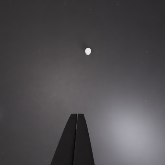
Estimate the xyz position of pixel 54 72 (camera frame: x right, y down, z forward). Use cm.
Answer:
(-9.7, -3.6, 43.0)

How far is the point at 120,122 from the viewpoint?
1.456 ft

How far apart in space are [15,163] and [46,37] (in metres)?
0.48

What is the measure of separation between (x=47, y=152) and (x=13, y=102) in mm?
226

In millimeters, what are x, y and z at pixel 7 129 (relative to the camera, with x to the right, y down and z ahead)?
(-276, 173, 441)

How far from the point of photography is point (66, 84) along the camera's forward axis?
433 millimetres

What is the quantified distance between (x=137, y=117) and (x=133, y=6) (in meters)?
0.40

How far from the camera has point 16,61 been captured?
42.7 centimetres

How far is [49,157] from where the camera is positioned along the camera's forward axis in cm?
44.9

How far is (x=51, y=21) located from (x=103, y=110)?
0.36 metres

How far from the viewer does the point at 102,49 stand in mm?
427

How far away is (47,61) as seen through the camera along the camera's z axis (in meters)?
0.43

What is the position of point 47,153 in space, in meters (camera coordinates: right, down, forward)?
(-0.135, 0.269, 0.448)

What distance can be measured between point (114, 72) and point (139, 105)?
155 mm

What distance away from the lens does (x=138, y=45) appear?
427 millimetres

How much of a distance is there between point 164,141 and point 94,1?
0.58 metres

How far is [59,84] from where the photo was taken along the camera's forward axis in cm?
43.3

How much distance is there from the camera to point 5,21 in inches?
16.48
